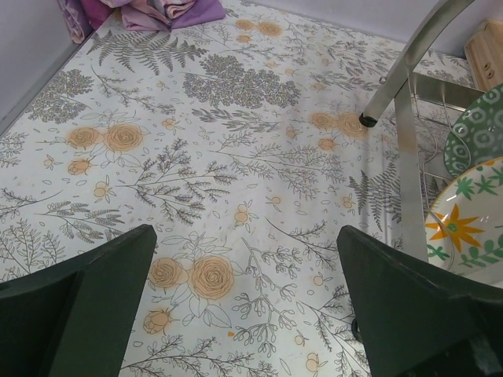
> Do you need to move left to be aligned with the green bowl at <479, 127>?
No.
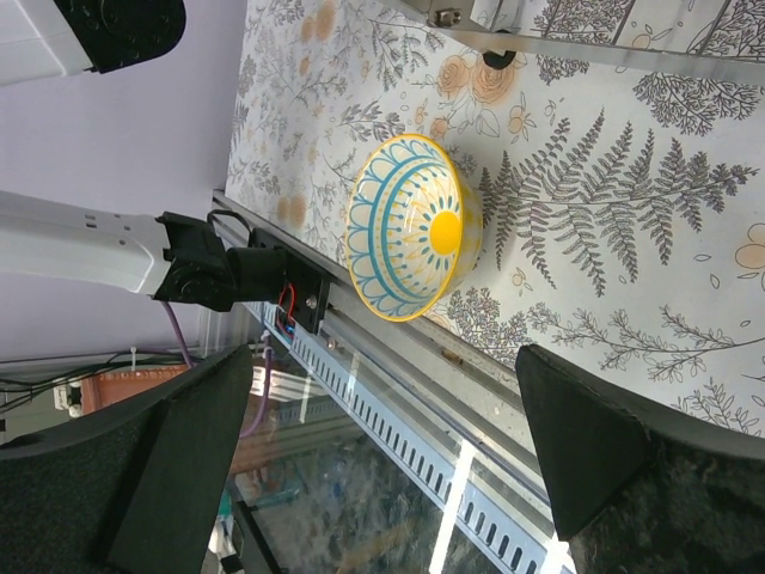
> Do you need to move left to be aligned with the bowl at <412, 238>?
No.
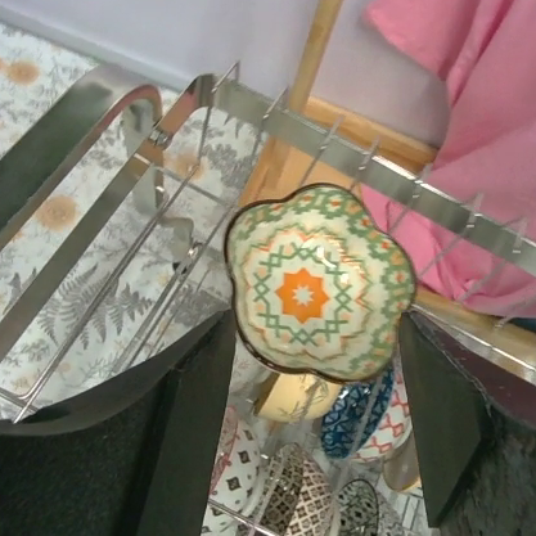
> Do you need to move left to be aligned with the bowl at <291, 397>?
Yes.
